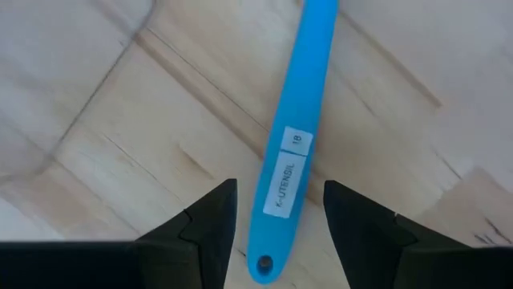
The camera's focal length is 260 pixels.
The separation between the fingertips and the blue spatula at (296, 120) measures 29 millimetres.
